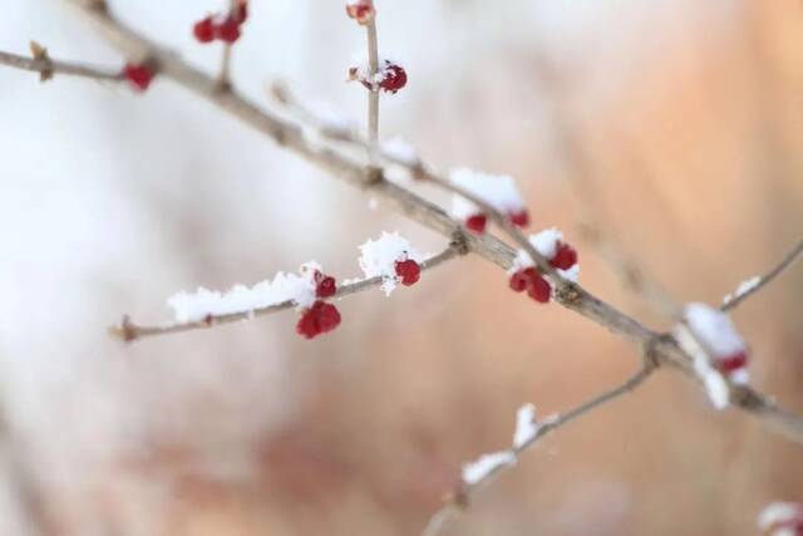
the cluster of red berries located at (537, 279) size along longest axis: 1.8 cm
object length the bare branch located at (230, 318): 7.9 cm
true length of the clump of snow located at (247, 296): 3.4 cm
